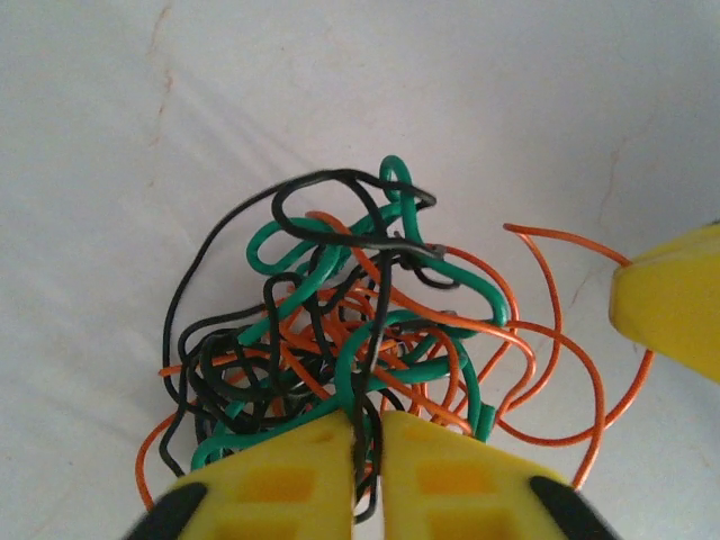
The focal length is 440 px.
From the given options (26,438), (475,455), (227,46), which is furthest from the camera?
(227,46)

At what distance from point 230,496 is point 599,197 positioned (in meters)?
0.166

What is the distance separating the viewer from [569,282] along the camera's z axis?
0.163 meters

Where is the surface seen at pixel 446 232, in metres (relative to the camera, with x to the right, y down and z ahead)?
(0.029, -0.013, 0.150)

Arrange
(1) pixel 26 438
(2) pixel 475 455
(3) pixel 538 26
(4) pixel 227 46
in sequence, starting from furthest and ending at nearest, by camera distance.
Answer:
(3) pixel 538 26
(4) pixel 227 46
(1) pixel 26 438
(2) pixel 475 455

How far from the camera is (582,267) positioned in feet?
0.543

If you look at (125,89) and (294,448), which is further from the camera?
(125,89)

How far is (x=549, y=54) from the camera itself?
168 millimetres

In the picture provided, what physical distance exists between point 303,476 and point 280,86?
114 millimetres

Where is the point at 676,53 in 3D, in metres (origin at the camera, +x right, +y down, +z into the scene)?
(0.135, -0.092, 0.187)

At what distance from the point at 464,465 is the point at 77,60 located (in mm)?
140

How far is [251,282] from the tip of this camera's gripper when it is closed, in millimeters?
59

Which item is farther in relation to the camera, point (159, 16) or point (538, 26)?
point (538, 26)

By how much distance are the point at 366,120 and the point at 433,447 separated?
0.348 ft

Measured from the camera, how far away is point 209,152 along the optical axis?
0.426 ft

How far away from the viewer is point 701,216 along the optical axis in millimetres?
184

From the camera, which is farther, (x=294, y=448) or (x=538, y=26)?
(x=538, y=26)

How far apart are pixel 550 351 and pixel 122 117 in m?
0.158

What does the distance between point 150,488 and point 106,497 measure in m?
0.011

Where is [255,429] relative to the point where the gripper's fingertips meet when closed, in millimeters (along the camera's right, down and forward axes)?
(-26, 3, 10)

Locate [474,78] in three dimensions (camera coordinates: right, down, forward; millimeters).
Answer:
(41, -68, 157)

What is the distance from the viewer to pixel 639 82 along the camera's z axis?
0.589 feet

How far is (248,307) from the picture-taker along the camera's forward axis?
0.427 feet

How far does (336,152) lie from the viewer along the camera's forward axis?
5.55 inches

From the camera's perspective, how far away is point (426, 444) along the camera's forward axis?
75 millimetres

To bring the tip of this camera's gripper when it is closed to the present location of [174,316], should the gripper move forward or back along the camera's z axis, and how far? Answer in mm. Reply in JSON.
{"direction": "forward", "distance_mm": 31}

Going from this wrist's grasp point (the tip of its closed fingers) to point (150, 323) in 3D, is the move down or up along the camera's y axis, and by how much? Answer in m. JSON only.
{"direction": "up", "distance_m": 0.020}
